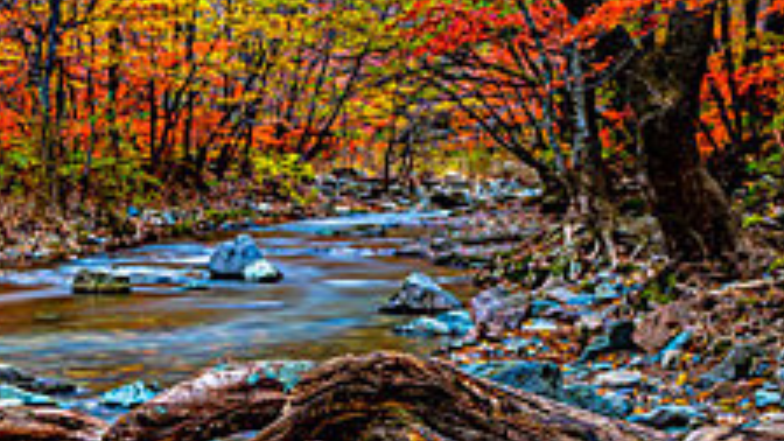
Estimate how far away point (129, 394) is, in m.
5.641
